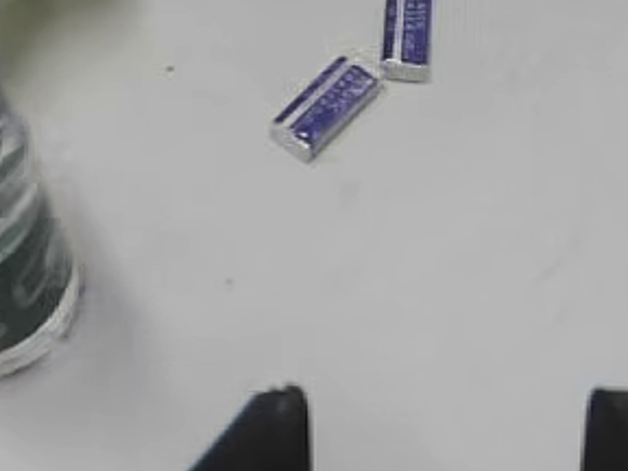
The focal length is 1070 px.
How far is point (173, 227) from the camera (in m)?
0.399
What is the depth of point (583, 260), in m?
0.410
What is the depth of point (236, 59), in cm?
44.2
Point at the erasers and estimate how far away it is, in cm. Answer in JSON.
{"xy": [328, 105], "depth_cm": 42.2}
